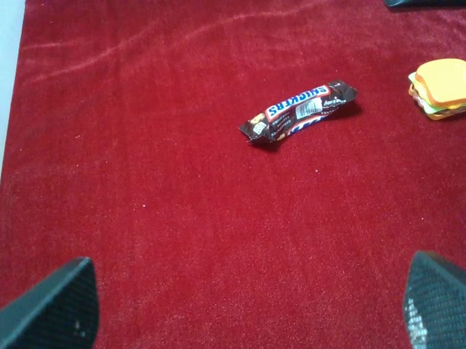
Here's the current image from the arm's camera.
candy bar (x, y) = [298, 111]
